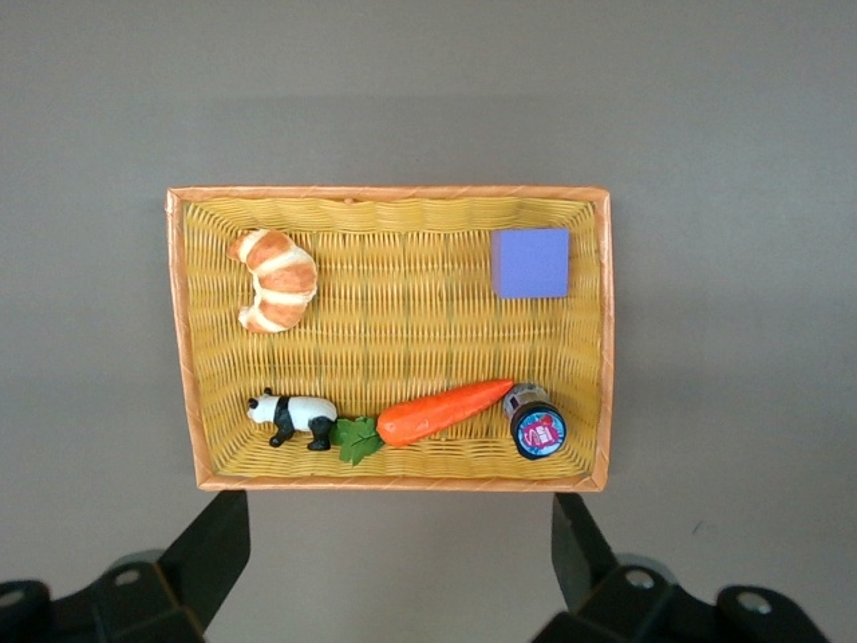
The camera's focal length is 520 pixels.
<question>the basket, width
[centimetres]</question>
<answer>27.5 cm</answer>
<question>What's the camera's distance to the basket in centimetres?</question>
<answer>53.0 cm</answer>
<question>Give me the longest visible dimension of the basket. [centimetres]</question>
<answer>39.4 cm</answer>
